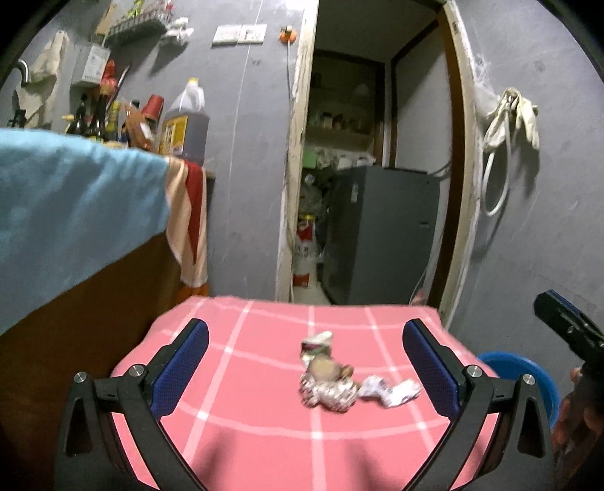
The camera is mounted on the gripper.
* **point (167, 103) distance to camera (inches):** 20.4
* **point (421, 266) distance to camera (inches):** 47.0
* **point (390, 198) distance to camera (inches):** 41.8
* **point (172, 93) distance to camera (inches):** 20.1
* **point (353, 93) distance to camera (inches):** 66.6
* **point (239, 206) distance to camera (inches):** 25.5
